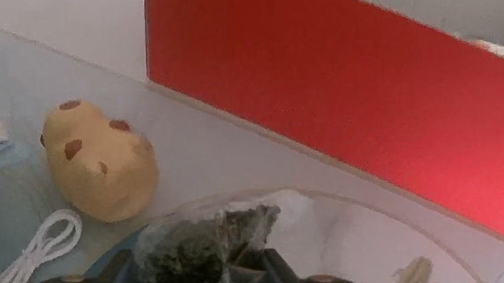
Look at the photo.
Query: how wide the toy near (102, 166) is? Tell me briefly.
Result: The breadth of the toy near (102, 166) is about 4.8 centimetres.
Query: Find the distance between the toy near (102, 166) and the camera. Tell me briefly.
Result: The toy near (102, 166) lies at roughly 20.1 centimetres from the camera.
